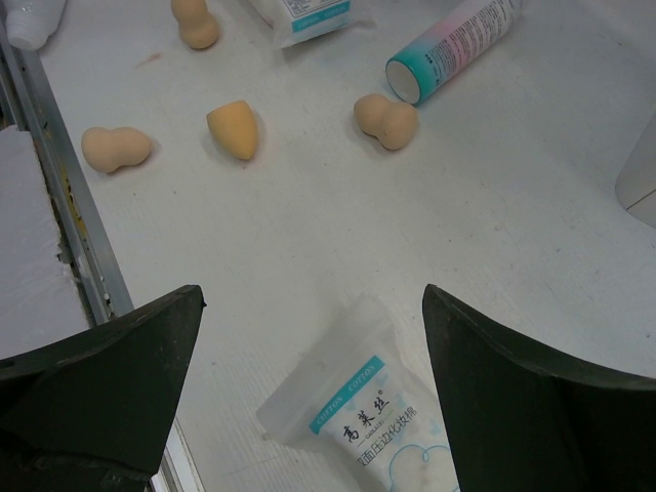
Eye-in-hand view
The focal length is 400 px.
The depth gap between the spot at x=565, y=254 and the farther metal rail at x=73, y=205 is 3 inches.
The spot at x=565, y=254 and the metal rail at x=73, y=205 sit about 17 inches from each other.
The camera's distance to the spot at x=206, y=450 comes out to 11 inches.
